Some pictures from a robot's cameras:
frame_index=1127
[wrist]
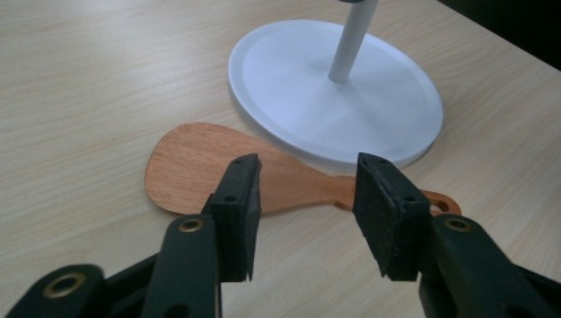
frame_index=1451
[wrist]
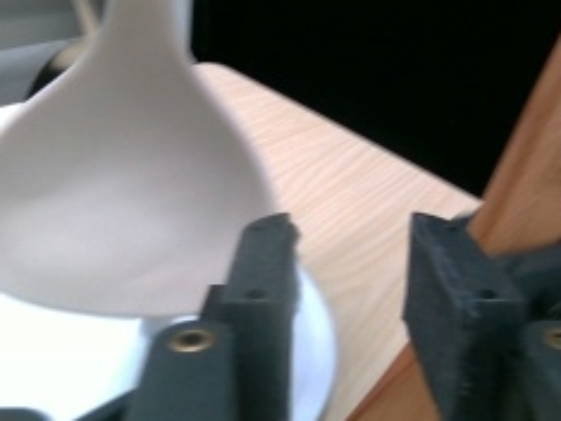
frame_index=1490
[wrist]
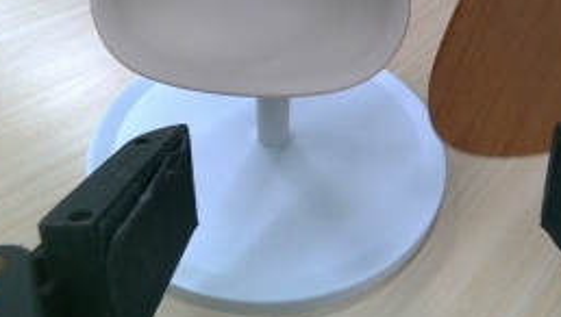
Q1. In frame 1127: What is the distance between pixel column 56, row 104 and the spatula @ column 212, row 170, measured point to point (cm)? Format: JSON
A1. {"value_cm": 13.4}

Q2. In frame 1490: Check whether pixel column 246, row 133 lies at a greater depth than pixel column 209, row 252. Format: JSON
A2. {"value": true}

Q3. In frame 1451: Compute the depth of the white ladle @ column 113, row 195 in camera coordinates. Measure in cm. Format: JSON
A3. {"value_cm": 16.5}

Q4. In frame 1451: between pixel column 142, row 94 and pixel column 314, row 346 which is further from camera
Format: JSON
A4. {"value": "pixel column 314, row 346"}

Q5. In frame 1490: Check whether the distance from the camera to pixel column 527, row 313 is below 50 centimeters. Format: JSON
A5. {"value": true}

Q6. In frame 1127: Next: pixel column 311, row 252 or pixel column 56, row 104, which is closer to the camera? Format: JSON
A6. {"value": "pixel column 311, row 252"}

